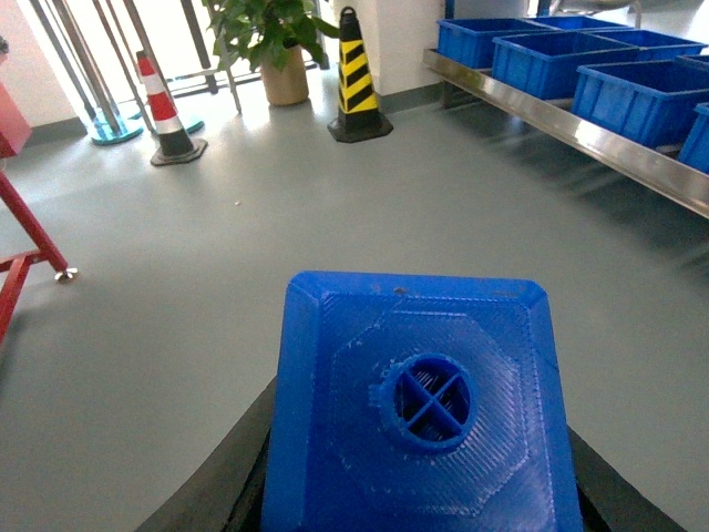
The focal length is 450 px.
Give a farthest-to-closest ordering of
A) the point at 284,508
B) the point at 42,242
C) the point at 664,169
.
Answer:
the point at 42,242
the point at 664,169
the point at 284,508

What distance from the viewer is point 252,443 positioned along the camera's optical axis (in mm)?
67

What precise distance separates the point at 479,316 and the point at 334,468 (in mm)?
31

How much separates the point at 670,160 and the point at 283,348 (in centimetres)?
159.3

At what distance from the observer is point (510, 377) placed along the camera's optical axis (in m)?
0.067

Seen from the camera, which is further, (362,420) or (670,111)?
(670,111)

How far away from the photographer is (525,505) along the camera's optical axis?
0.061 m

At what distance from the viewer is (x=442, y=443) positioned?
64mm

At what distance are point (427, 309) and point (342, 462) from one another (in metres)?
0.026

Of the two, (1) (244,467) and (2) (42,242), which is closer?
(1) (244,467)

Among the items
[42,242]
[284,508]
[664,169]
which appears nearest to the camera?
[284,508]

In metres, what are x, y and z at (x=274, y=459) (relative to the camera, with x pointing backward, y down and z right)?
(-0.064, 0.026, -0.013)

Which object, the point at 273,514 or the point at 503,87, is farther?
the point at 503,87

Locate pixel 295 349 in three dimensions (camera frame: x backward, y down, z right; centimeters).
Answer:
(-6.7, 1.1, -1.0)

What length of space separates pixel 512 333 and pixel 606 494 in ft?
0.085

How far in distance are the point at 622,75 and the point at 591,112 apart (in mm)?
240

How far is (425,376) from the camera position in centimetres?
6.6

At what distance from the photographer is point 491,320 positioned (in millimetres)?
69

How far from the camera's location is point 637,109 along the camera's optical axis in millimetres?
1410

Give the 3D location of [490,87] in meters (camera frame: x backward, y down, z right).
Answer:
(-1.994, -0.857, 0.568)

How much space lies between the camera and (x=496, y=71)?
197.4 centimetres

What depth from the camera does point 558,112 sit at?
5.462ft

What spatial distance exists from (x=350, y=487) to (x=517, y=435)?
25 mm
